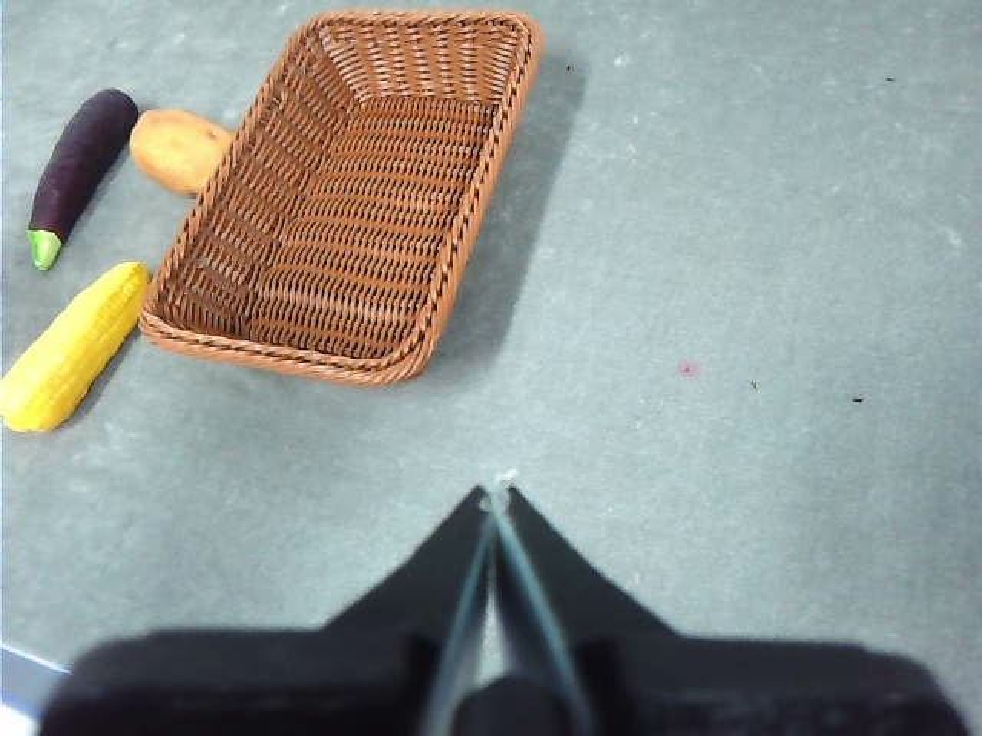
Lining my fingers up with the brown wicker basket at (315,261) takes a sideways move of 127 mm left.
Projected onto the approach axis, the distance from the fingertips to the yellow corn cob comes to 287 mm.
The gripper's remaining advance to be level with the brown wicker basket is 350 mm.
To line up with the yellow corn cob, the gripper must shift left.
